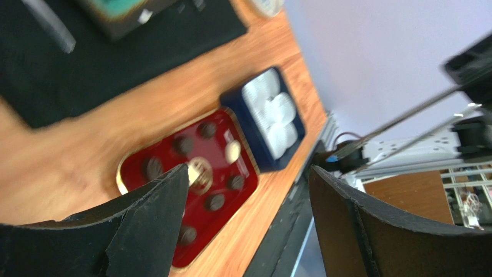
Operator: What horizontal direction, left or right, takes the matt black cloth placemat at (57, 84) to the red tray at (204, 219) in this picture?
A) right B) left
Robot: A)
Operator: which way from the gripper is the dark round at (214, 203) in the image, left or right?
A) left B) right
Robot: A)
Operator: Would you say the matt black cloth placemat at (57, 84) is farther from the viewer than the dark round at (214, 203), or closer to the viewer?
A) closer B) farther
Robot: A)
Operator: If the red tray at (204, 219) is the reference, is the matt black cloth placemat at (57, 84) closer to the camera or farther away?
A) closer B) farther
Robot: A)
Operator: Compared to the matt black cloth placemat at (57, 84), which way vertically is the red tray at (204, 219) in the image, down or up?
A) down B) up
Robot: A)
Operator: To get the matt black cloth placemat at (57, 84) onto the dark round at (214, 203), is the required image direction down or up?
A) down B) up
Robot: A)
